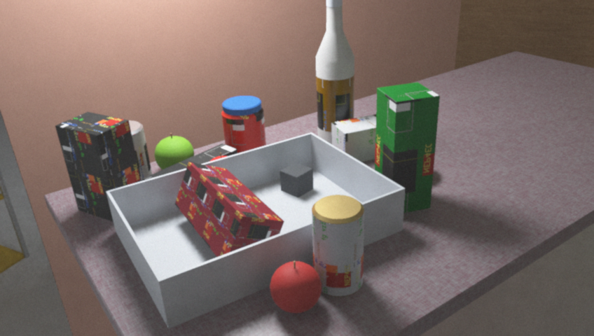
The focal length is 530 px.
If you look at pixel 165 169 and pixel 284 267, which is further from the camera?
pixel 165 169

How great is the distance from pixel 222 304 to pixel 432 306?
0.886 ft

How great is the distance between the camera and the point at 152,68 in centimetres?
125.7

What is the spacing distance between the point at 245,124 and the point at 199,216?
0.287 metres

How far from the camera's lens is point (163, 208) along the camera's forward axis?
34.70 inches

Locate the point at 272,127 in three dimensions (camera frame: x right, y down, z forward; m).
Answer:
(-0.055, -0.092, 1.210)

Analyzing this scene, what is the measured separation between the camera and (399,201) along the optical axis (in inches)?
31.28

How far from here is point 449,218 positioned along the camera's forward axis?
846 millimetres

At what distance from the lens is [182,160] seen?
3.265 feet

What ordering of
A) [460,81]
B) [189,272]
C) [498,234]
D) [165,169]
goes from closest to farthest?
[189,272]
[498,234]
[165,169]
[460,81]

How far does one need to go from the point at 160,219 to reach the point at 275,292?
31.1 cm

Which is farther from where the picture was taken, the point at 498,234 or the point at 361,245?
the point at 498,234

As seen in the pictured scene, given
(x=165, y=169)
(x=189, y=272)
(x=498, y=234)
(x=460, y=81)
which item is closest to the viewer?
(x=189, y=272)

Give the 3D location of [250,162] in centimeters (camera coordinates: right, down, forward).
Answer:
(-8.3, -1.1, 93.7)

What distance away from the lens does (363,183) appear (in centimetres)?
87.5

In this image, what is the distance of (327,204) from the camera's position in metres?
0.669

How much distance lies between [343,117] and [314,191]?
0.652 feet

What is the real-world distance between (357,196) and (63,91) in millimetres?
703

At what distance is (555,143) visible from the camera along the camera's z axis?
107.1 cm

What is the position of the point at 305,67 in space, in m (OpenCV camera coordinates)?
(0.023, -0.290, 1.519)

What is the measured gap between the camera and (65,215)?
35.63 inches

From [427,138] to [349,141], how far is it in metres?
0.217

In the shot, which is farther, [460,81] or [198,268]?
[460,81]
